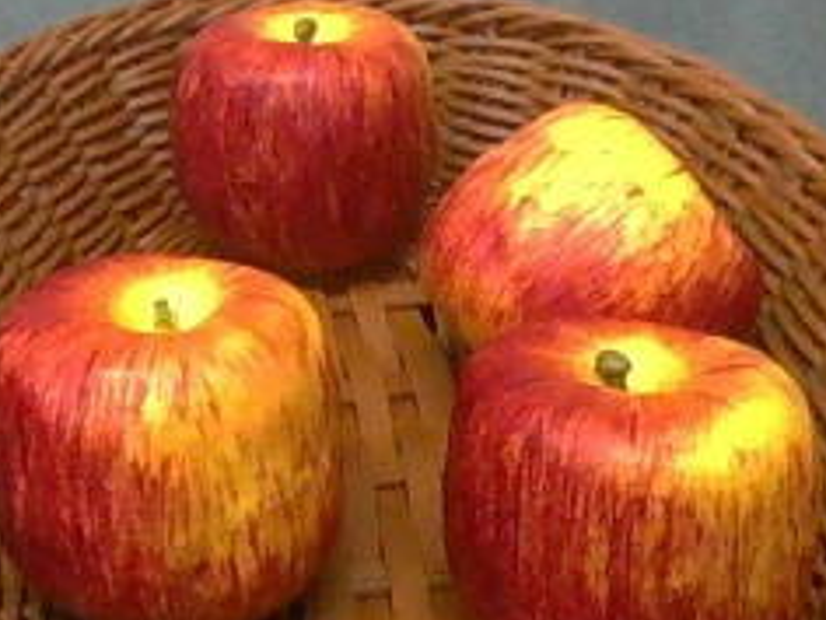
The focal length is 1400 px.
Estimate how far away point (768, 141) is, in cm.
34.9
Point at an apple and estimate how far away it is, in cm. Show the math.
Position in the image: (635, 495)
Opposite edges: (445, 503), (819, 532)
Span in pixels = √((819 - 445)² + (532 - 503)²) = 375 px
Physical span ≈ 6.4 cm
Depth = focal length · physical span / span in pixels = 1400 · 6.4 / 375 = 23.9 cm
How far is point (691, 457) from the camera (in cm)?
22.7
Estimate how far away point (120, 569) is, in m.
0.241
